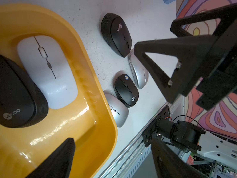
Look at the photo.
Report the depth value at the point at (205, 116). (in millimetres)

About 590 mm from the camera.

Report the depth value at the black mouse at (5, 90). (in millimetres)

About 112 mm from the camera.

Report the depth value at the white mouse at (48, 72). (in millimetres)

About 140 mm from the camera.

